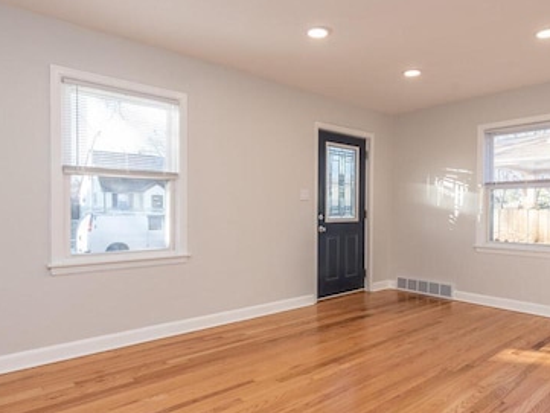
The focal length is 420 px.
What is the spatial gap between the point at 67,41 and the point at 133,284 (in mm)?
1935

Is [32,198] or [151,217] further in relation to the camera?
[151,217]

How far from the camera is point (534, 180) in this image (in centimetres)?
441

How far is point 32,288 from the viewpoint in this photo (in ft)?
10.0

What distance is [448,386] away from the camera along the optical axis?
2567mm

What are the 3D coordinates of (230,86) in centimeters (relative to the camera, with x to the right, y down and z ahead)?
(-42, -118, 414)

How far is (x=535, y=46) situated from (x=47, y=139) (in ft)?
12.8

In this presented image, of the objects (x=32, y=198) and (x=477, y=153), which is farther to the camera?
(x=477, y=153)

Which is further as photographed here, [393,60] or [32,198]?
[393,60]

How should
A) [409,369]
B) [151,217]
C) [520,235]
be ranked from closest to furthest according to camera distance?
[409,369]
[151,217]
[520,235]

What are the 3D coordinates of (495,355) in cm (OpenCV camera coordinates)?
(172, 116, 309)

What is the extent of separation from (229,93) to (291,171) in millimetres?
1096

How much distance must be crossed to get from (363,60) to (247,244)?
82.9 inches

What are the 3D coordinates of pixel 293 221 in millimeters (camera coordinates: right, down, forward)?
(221, 175, 4696)

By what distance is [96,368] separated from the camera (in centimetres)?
301

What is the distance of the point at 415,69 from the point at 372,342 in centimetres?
259

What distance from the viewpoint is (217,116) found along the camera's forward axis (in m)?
4.04

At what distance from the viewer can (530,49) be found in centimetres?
343

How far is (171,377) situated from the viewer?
9.24 feet

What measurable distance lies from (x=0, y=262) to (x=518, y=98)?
510 cm

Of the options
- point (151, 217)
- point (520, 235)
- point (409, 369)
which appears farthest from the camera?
point (520, 235)

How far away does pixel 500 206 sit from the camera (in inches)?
186

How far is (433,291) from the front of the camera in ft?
17.2
